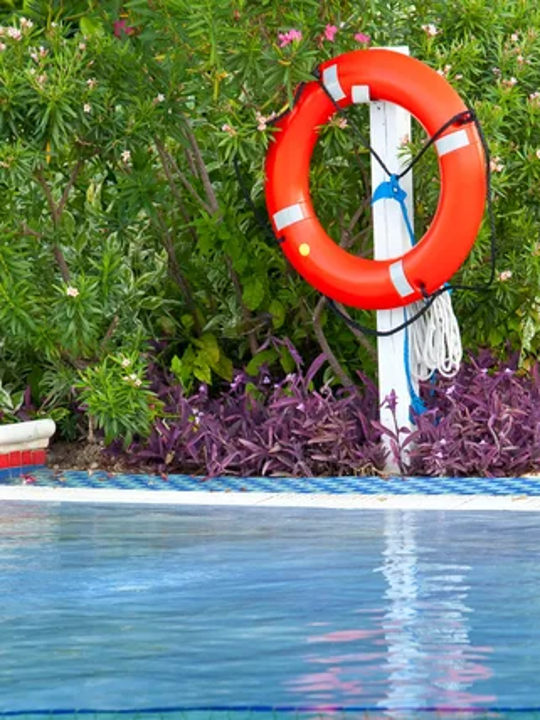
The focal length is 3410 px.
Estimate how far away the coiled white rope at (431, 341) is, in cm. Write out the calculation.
Edge pixels: (443, 292), (453, 376)
Physical span ≈ 35.3 cm
Span in pixels = √((453 - 443)² + (376 - 292)²) = 85 px
Depth = focal length × physical span / span in pixels = 3410 × 35.3 / 85 = 1416.2 cm
